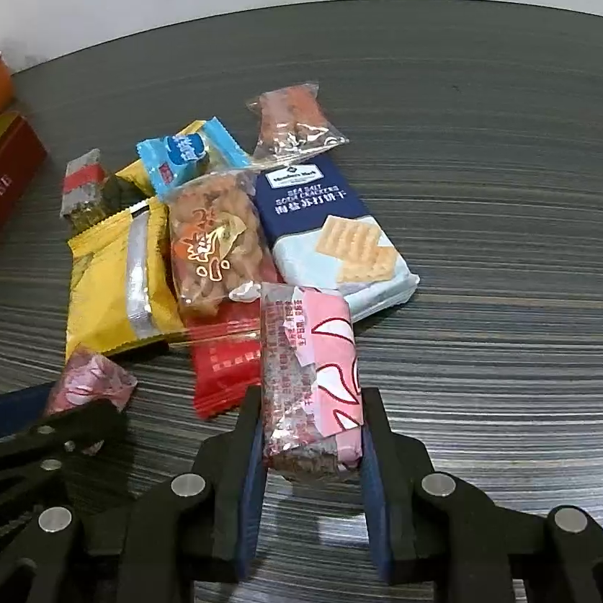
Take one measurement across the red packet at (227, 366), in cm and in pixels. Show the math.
Real span ≈ 4.5 cm
Endpoints: (220, 305), (233, 407)
Span in pixels = sqrt((233 - 220)^2 + (407 - 305)^2) = 103 px
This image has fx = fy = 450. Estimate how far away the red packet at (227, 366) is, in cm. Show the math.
Depth = focal length * real span / span in pixels = 450 * 4.5 / 103 = 19.7 cm
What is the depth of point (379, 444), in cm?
8.9
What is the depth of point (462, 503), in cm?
6.9
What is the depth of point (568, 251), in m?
0.20
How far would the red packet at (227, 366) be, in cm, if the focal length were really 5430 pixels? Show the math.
Depth = focal length * real span / span in pixels = 5430 * 4.5 / 103 = 237.2 cm
